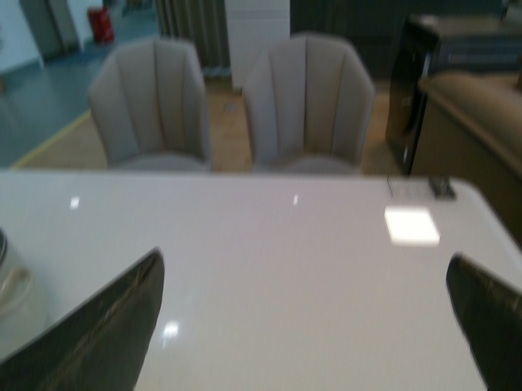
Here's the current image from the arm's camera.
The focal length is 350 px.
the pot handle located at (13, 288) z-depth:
386 mm
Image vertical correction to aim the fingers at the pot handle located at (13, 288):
down
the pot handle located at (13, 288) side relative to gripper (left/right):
left
